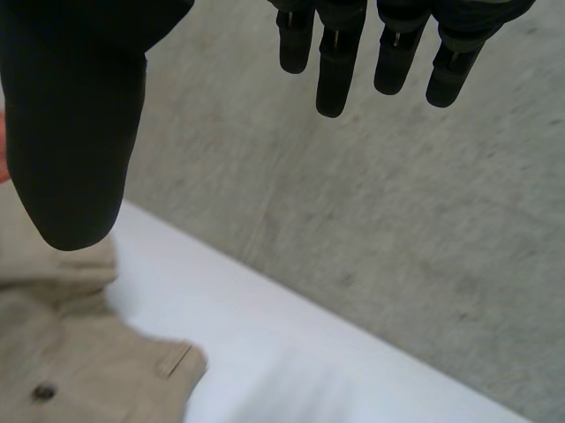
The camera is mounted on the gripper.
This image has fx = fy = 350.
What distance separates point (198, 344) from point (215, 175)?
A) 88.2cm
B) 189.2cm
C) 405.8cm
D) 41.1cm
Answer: D
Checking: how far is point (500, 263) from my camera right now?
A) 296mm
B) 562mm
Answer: B
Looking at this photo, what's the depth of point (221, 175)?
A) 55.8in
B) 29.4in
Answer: B
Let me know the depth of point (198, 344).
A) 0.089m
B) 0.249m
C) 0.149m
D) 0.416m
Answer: D
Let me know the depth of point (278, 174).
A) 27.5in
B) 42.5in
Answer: A
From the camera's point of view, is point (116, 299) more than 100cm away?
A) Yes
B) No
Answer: B
